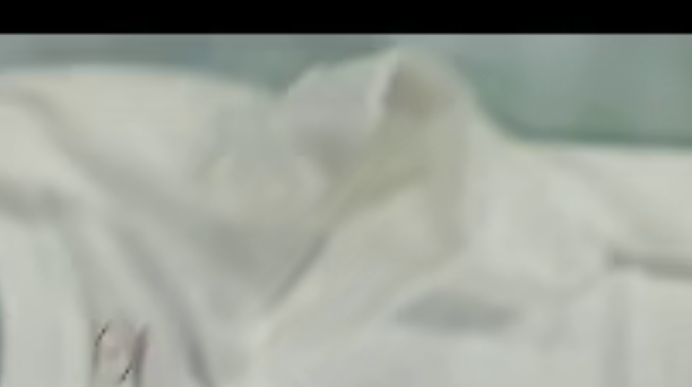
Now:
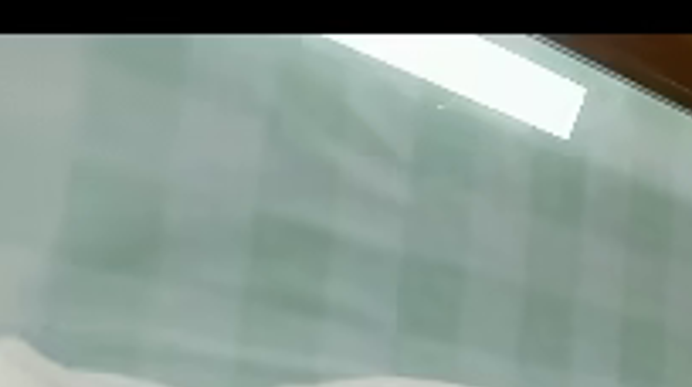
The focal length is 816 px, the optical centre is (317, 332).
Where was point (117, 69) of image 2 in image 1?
out of view
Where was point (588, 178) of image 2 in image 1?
out of view
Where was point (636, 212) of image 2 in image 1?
out of view
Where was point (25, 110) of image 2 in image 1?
out of view
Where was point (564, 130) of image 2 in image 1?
out of view
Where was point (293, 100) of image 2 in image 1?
out of view
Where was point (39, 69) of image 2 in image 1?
out of view
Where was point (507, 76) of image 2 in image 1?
out of view
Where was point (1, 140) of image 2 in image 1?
out of view
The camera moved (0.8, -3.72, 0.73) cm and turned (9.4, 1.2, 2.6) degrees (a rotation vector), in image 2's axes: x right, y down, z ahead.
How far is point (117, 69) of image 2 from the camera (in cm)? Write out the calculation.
In image 1: out of view, so can't triangulate
Depth by eye ≈ 31.1 cm
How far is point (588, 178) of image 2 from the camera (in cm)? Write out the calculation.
In image 1: out of view, so can't triangulate
Depth by eye ≈ 43.7 cm
